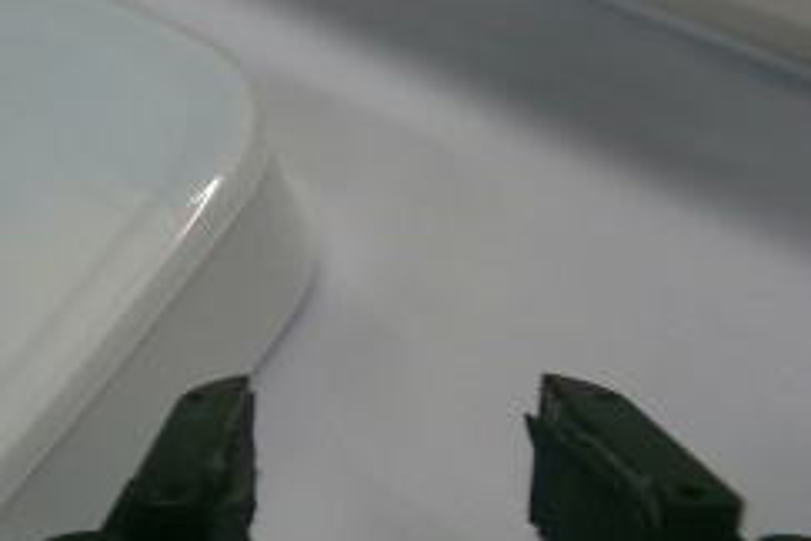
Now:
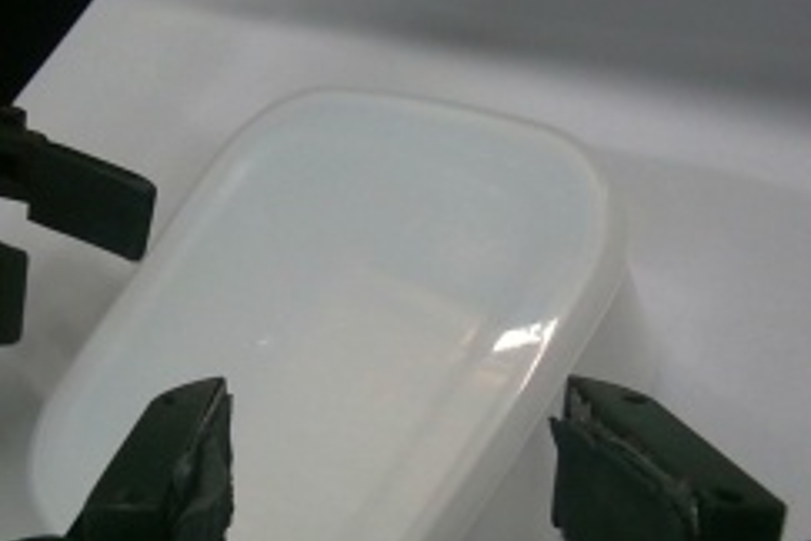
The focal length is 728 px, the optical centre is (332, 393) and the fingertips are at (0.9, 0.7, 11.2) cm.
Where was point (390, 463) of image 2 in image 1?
[51, 313]
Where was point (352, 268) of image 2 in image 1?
[41, 147]
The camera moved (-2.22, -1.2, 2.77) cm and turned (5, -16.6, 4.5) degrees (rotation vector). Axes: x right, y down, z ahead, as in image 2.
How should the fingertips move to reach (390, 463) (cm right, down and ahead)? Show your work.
Match in image 1: (51, 313)
Lens distortion: small
With the camera's turn undone = (51, 313) rotated by (-5, 16.6, -4.5) degrees = (273, 393)
Parallax in x = 273 - 390 = -117 px
Pixels from centre = 273 - 332 = -59 px
Depth = (focal length × move right - pixels from centre × move ahead) / parallax = (728 × (-2.22) - (-59) × 2.77) / (-117) = (-1616.16 - (-163.43)) / (-117) = -1452.73 / (-117) = 12.4 cm
Right of the camera = (x - centre x) × depth / focal length = (390 - 332) × 12.4 / 728 = 1.0 cm
Down from the camera = (y - centre y) × depth / focal length = (463 - 393) × 12.4 / 728 = 1.2 cm
From the fingertips = (right, down, depth) - fingertips = (1.0, 1.2, 12.4) - (0.9, 0.7, 11.2) = (0.1, 0.5, 1.2) cm
Is that point where the fingertips would close? maybe
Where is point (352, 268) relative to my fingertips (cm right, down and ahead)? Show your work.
Match in image 1: (41, 147)
Lens distortion: small
With the camera's turn undone = (41, 147) rotated by (-5, 16.6, -4.5) degrees = (256, 244)
Parallax in x = 256 - 352 = -96 px
Pixels from centre = 256 - 332 = -76 px
Depth = (focal length × move right - pixels from centre × move ahead) / parallax = (728 × (-2.22) - (-76) × 2.77) / (-96) = (-1616.16 - (-210.52)) / (-96) = -1405.64 / (-96) = 14.6 cm
Right of the camera = (x - centre x) × depth / focal length = (352 - 332) × 14.6 / 728 = 0.4 cm
Down from the camera = (y - centre y) × depth / focal length = (268 - 393) × 14.6 / 728 = -2.5 cm
From the fingertips = (right, down, depth) - fingertips = (0.4, -2.5, 14.6) - (0.9, 0.7, 11.2) = (-0.5, -3.2, 3.4) cm
Is that point where the fingertips would close? no
